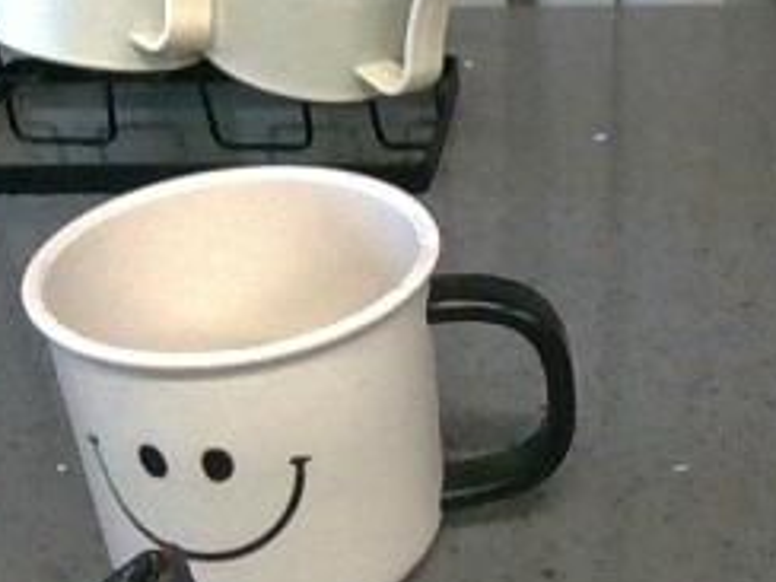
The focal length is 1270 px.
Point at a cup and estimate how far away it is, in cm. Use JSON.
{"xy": [236, 319], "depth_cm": 34.5}
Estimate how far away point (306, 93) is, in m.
0.475
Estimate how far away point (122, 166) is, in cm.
52.1
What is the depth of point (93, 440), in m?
0.283
